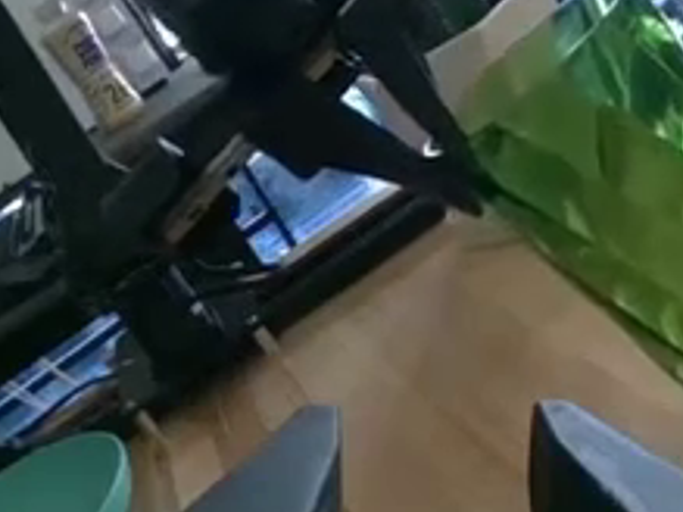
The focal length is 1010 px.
Is distance camera to the spot at (x=628, y=419) smaller than 30 cm?
Options: No | Yes
Answer: No
Is distance camera to the spot at (x=659, y=232) smaller than 20 cm?
Options: No | Yes
Answer: No
Is distance camera to the spot at (x=101, y=113) smaller than 200 cm?
Options: No | Yes
Answer: Yes
Is distance camera to the spot at (x=628, y=479) smaller than 10 cm?
Options: Yes | No
Answer: Yes
Is distance camera to the spot at (x=628, y=123) smaller than 10 cm?
Options: No | Yes
Answer: No
Is distance camera to the spot at (x=294, y=135) smaller than 17 cm?
Options: Yes | No
Answer: No
Determine the distance from the spot at (x=101, y=113) to the spot at (x=578, y=154).
Options: 107 cm | 52 cm | 75 cm | 37 cm
Answer: 107 cm
